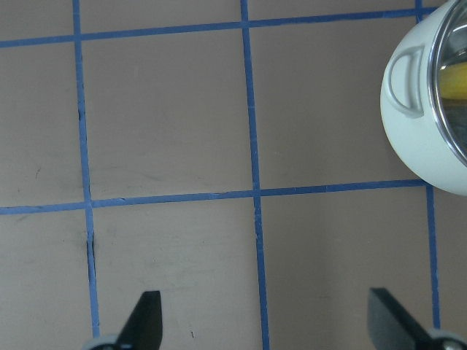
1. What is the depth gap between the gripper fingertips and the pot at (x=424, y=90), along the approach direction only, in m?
0.193
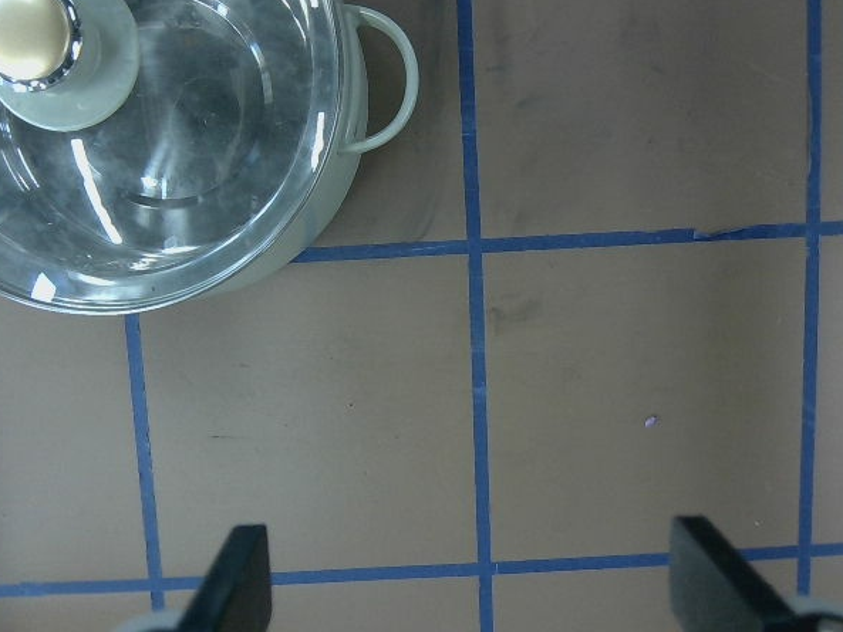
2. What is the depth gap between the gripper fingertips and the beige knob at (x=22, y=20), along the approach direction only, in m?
0.107
